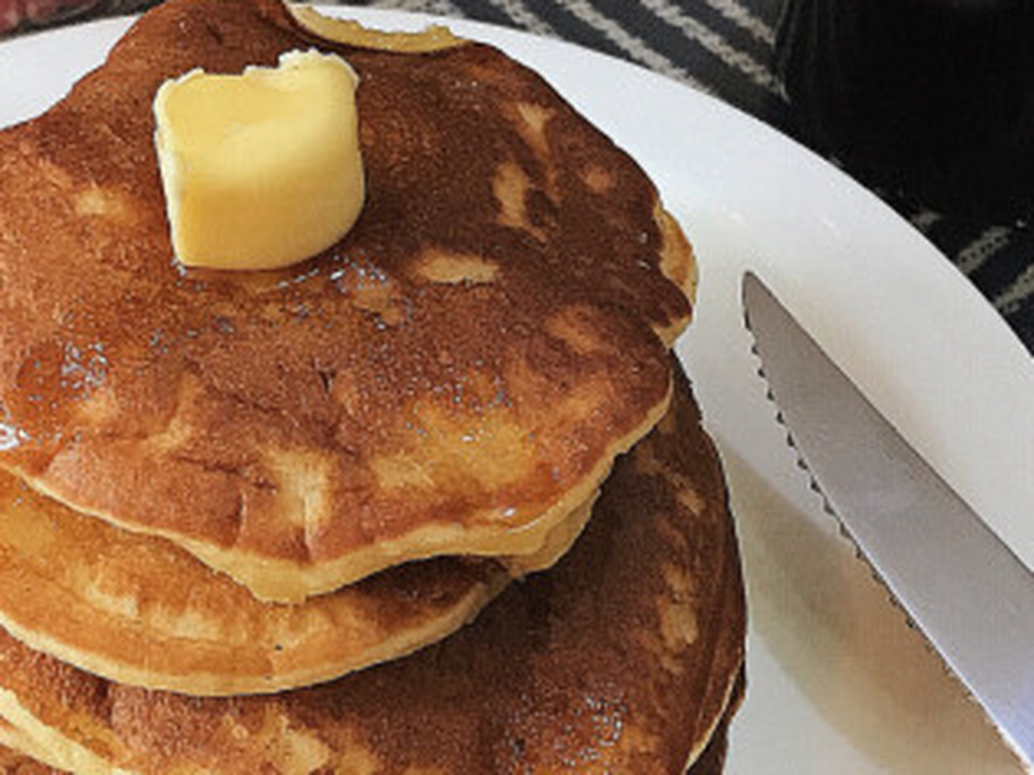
[request] Depth of the top pancake at (320, 349) from the viewer, in cm?
[reply] 43 cm, roughly.
[request] please estimate depth for the stack of pancakes
In cm, please.
[reply] I'd estimate 42 cm.
[request] Does the pat of butter sit beyond the 20 cm mark from the camera? Reply YES or NO.
[reply] YES.
[request] 100 cm: is the point at (477, 366) farther than that from the camera? Reply YES or NO.
[reply] NO.
[request] Find the distance between the top pancake at (320, 349) and the stack of pancakes at (280, 579). In cm, please.
[reply] It's about 3 cm.
